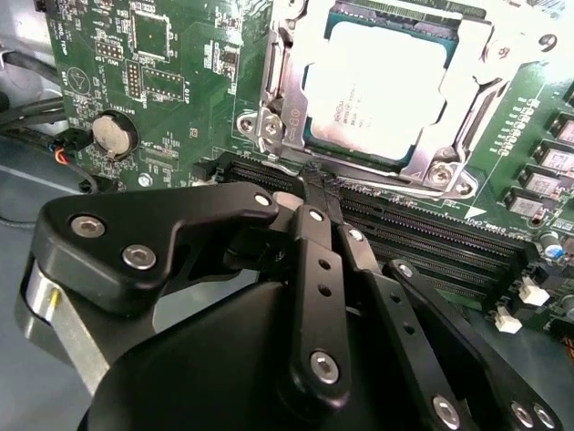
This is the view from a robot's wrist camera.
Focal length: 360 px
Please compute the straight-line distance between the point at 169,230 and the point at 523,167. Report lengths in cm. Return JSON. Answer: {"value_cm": 13.0}
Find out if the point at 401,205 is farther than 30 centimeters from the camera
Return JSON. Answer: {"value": false}
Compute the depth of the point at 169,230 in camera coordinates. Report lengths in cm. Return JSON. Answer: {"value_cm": 8.1}
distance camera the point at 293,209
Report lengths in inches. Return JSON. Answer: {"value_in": 4.9}
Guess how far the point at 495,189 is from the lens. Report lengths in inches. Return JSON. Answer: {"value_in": 5.6}
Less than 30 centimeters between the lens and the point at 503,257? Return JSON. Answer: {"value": true}
